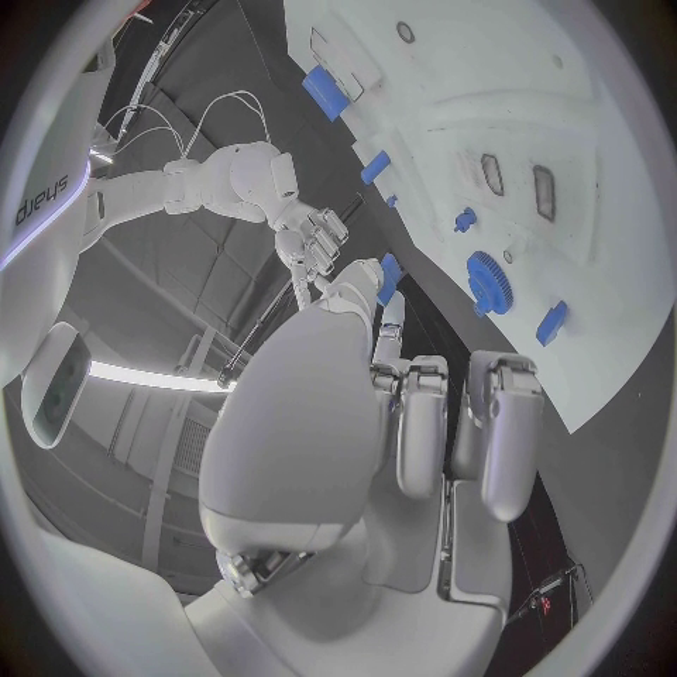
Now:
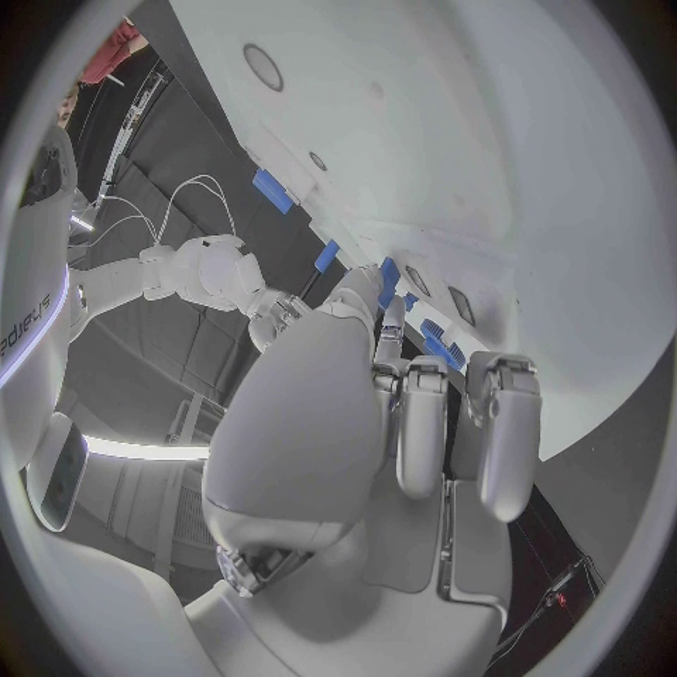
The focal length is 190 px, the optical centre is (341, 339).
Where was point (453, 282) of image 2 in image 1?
[541, 159]
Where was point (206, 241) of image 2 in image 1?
[239, 148]
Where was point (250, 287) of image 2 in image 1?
[283, 188]
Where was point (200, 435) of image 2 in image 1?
[209, 370]
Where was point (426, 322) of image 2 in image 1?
[476, 253]
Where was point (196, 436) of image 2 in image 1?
[205, 371]
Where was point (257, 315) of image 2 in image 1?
[285, 227]
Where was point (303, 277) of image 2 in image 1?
hidden
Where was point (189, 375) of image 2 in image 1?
[203, 307]
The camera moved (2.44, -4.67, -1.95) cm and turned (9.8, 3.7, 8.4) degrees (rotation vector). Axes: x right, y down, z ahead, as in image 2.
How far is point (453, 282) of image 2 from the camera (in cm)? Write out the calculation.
In image 1: (541, 159)
Lens distortion: too large to triangulate
Depth ~ 7.6 cm
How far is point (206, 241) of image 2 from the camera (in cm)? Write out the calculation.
In image 1: (239, 148)
Lens distortion: too large to triangulate
Depth ~ 28.7 cm
